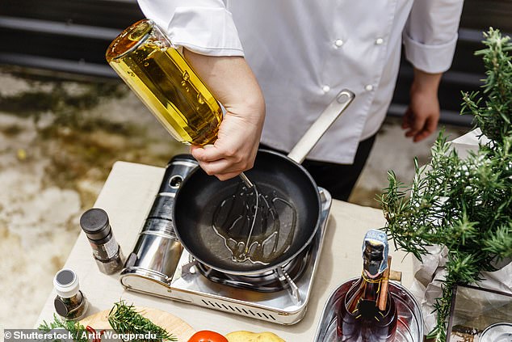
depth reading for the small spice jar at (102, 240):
1.38 metres
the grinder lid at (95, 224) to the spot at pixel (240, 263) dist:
0.24 metres
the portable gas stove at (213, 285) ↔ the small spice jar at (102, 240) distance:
0.20 metres
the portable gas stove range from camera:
1.36 metres
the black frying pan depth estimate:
1.44 metres
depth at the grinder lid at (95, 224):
1.37 metres
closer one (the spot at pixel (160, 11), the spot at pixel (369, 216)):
the spot at pixel (160, 11)
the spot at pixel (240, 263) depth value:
1.34 metres
